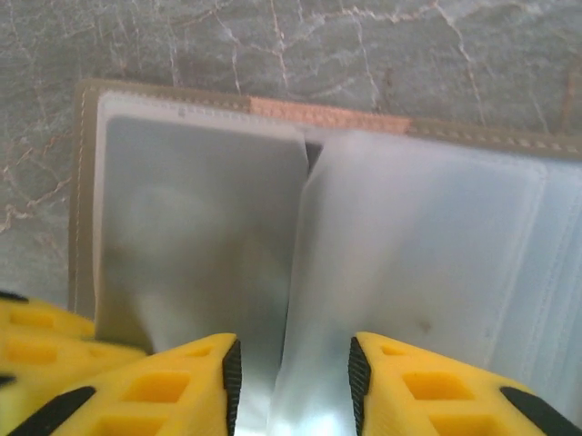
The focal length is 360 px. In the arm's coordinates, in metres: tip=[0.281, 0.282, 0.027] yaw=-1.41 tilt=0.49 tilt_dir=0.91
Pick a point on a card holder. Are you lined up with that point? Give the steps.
Card holder: pixel (83, 200)
Spot straight below the gripper: (299, 343)
Gap right in the image ≈ -0.084 m
Gap up in the image ≈ 0.037 m
Image right, in the arm's axes = (cos(yaw), sin(yaw)) = (cos(-1.41), sin(-1.41)) = (0.160, -0.987)
Image up, in the arm's axes = (-sin(yaw), cos(yaw)) = (0.987, 0.160)
Move = gap right × image right + gap up × image up = -0.084 × (0.160, -0.987) + 0.037 × (0.987, 0.160) = (0.023, 0.089) m
Goal = tip + move = (0.281, 0.282) + (0.023, 0.089) = (0.304, 0.371) m
Length of the move = √(0.023² + 0.089²) = 0.092 m
Lined up (within 0.02 m)? 0.092 ≥ 0.02, so no
